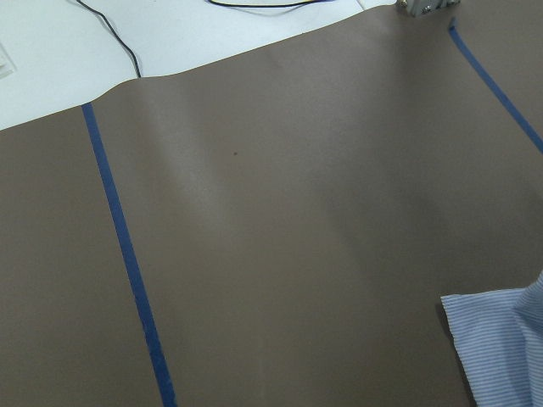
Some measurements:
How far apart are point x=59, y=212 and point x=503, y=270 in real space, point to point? 15.3 inches
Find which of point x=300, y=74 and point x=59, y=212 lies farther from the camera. point x=300, y=74
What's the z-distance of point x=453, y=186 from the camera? 14.3 inches
